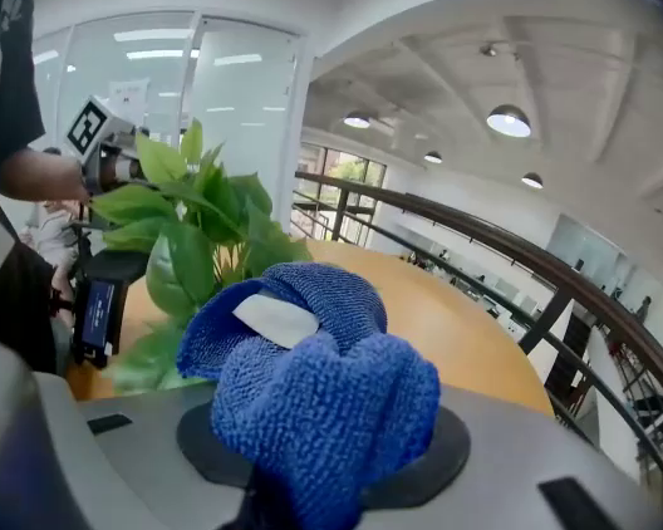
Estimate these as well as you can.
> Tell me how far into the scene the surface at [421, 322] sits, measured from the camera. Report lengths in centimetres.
Roughly 43.1 centimetres from the viewpoint.
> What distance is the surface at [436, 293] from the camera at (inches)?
22.6 inches.
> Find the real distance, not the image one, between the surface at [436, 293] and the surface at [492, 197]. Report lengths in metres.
Looks like 6.105 metres.
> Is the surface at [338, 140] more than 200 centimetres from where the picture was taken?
yes
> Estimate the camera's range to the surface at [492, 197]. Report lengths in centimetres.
I'd say 440.7 centimetres.
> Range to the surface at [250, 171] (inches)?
About 64.4 inches.
